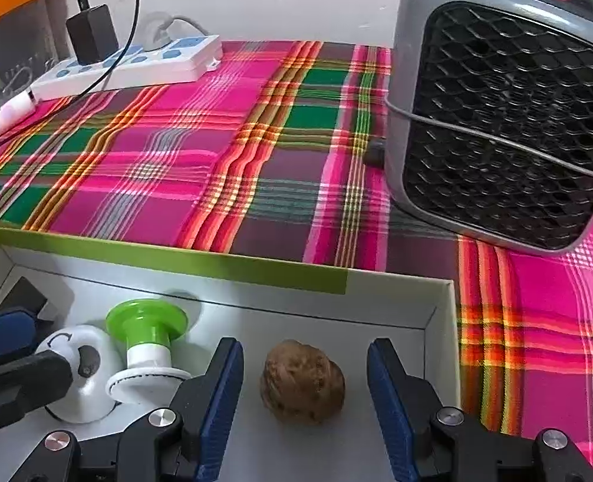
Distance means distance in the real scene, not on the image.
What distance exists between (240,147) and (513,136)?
0.168 m

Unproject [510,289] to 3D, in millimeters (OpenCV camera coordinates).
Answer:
(103, 22, 152)

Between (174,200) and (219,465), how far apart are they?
0.159m

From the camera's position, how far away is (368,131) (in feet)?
0.795

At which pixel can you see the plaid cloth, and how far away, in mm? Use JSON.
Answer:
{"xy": [198, 157], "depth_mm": 229}

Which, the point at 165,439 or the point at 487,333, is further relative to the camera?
the point at 487,333

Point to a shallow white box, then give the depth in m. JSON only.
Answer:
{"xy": [443, 310], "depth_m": 0.119}

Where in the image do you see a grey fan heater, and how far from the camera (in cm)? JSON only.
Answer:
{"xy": [517, 109], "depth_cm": 11.4}

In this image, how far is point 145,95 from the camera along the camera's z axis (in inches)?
12.14

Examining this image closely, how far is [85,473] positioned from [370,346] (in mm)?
91

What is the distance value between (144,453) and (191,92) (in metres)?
0.305

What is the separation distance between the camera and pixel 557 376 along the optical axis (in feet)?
0.400

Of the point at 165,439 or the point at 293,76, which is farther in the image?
the point at 293,76

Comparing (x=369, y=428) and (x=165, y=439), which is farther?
(x=369, y=428)

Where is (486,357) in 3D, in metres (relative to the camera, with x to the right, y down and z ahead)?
(0.079, 0.048, 0.132)

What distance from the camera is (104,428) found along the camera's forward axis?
119 millimetres

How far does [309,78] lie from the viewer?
307 mm

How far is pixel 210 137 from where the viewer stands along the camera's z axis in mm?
244

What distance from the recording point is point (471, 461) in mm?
58

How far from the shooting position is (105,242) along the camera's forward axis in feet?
0.451
